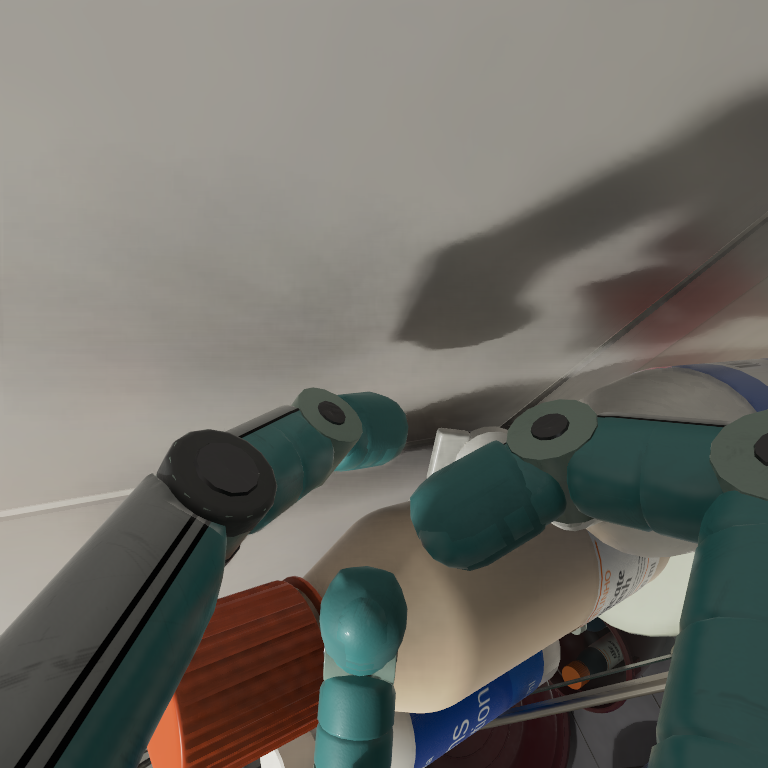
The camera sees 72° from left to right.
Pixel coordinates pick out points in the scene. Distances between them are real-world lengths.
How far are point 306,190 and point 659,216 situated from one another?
108 millimetres

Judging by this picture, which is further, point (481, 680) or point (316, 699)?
point (481, 680)

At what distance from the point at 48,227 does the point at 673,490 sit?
0.097 metres

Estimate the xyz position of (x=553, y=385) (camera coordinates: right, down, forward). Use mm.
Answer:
(80, 1, 248)

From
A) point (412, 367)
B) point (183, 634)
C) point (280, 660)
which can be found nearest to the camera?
point (183, 634)

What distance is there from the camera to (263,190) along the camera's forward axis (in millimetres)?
87

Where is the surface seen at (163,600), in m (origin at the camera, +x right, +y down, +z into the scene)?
(-0.025, 0.025, 0.061)

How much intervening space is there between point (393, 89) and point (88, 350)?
0.073m

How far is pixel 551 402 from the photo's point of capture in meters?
0.098

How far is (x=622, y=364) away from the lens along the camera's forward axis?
0.261m

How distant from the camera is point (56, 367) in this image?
0.336 feet

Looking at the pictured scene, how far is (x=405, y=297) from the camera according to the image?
0.131 meters

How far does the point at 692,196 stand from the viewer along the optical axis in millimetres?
146

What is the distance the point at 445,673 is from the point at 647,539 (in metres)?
0.078

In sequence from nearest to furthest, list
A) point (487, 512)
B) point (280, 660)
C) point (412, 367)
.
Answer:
1. point (487, 512)
2. point (280, 660)
3. point (412, 367)

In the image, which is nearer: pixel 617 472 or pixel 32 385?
pixel 617 472

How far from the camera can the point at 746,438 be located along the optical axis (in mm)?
72

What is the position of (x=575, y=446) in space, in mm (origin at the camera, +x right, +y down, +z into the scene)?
(31, 10, 86)

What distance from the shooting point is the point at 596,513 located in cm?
8.6

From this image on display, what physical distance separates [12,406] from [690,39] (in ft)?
0.485

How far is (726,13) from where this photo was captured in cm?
9.4

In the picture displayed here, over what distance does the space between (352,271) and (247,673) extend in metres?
0.107

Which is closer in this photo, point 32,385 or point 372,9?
point 372,9
